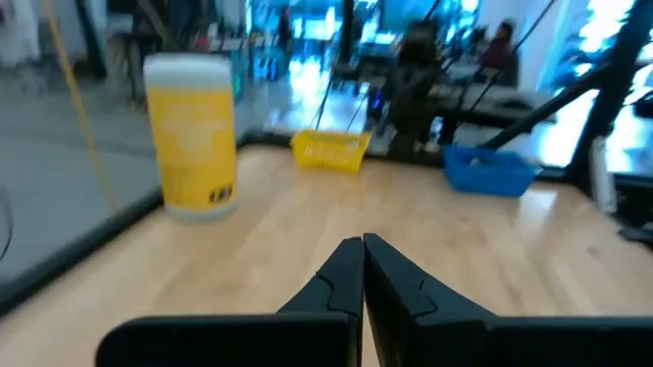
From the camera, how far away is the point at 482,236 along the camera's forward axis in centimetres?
48.4

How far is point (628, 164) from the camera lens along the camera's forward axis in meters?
0.66

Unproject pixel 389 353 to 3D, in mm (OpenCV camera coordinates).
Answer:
(14, 38, 76)

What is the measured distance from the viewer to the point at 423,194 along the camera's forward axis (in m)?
0.60

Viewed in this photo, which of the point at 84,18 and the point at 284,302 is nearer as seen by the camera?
the point at 284,302

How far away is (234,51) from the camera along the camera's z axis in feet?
13.63

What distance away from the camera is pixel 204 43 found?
12.886 ft

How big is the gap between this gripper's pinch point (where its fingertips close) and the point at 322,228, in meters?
0.37

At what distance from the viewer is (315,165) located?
67.9 cm

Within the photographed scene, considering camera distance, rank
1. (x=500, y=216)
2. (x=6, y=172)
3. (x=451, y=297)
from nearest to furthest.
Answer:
1. (x=451, y=297)
2. (x=500, y=216)
3. (x=6, y=172)

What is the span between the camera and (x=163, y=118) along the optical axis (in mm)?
417

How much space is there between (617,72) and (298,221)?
0.60m

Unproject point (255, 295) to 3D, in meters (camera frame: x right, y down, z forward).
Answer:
(-0.079, 0.115, 0.352)

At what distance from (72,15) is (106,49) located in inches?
25.01

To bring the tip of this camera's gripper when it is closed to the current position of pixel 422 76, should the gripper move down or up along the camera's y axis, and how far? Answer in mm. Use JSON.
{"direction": "up", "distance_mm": 191}

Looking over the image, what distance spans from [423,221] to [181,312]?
13.98 inches

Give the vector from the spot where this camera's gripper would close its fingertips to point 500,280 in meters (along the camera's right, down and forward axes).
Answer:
(0.195, 0.093, 0.284)

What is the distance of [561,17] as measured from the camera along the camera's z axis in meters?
3.60

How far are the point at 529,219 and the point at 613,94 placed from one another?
0.29 metres

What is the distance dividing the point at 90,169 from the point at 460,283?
3.05m

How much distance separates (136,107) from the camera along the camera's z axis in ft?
13.28

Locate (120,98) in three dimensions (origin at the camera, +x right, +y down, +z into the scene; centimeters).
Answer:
(-266.0, -114.1, 418.2)

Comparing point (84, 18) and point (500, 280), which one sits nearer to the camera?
point (500, 280)

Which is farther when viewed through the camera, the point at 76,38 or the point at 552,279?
the point at 76,38

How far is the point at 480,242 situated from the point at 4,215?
104.20 inches

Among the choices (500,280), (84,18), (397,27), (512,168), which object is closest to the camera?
(500,280)

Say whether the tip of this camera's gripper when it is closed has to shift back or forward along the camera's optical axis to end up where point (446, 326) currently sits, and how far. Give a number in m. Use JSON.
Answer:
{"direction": "back", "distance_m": 0.063}
